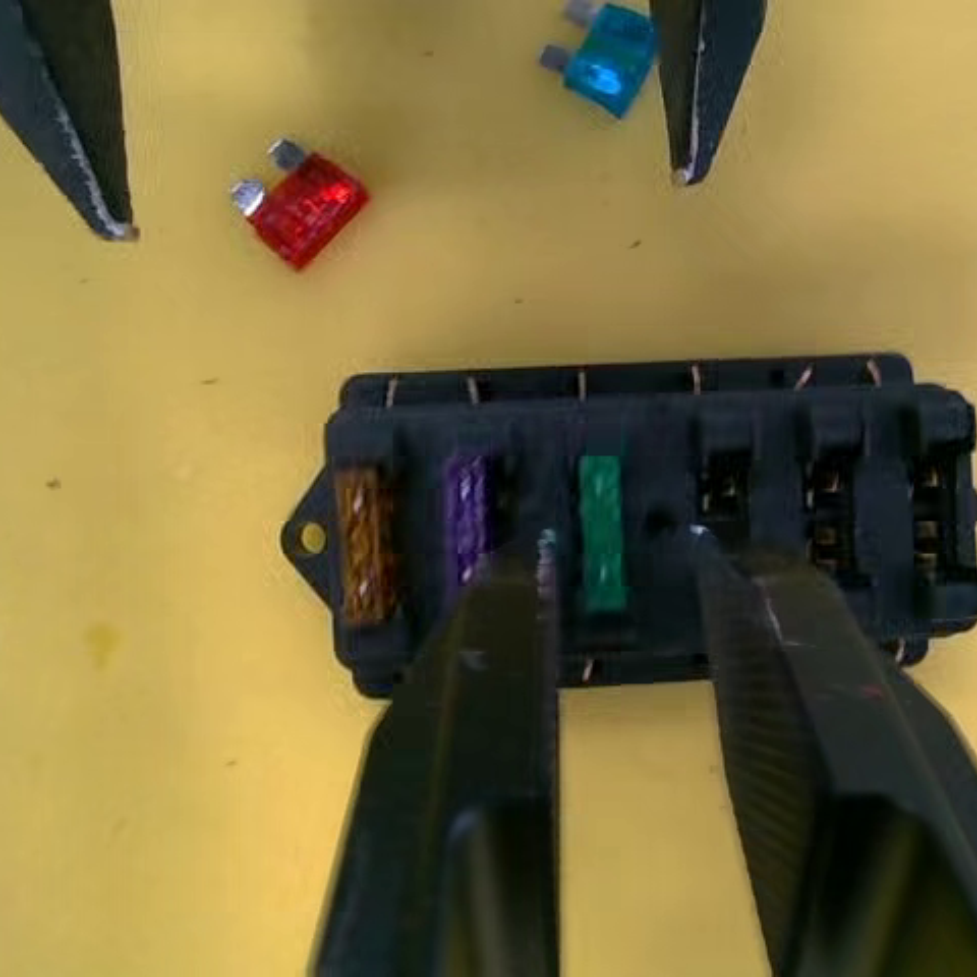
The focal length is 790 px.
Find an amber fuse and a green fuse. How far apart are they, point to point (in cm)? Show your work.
Amber fuse: at (367, 542), depth ≈ 11.2 cm
Green fuse: at (601, 534), depth ≈ 11.3 cm
Difference across the image ≈ 3.3 cm
Depth difference = 11.3 - 11.2 = 0.1 cm
Total distance = √(difference across the image² + depth difference²) = √(3.3² + 0.1²) = 3.3 cm
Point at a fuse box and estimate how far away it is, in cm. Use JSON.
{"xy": [648, 530], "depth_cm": 11.7}
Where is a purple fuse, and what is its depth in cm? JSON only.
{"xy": [469, 515], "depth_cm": 11.2}
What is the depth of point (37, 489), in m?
0.132
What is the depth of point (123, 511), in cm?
13.3
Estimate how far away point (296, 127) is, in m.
0.140
